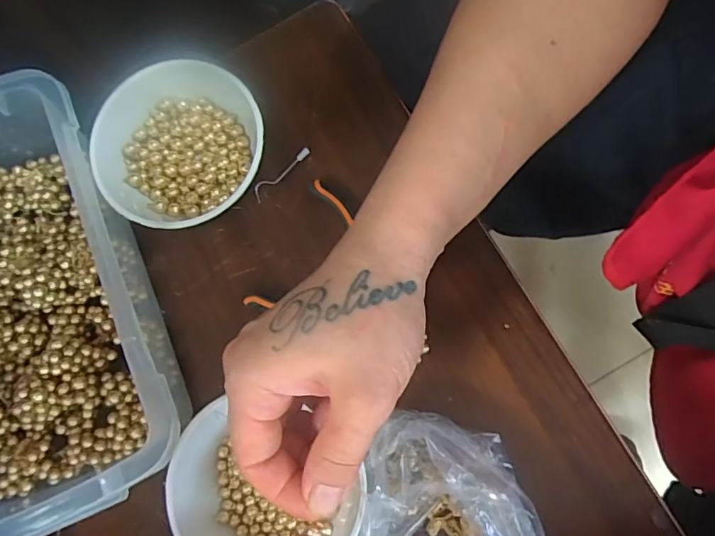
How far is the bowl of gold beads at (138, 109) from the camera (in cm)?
35.1
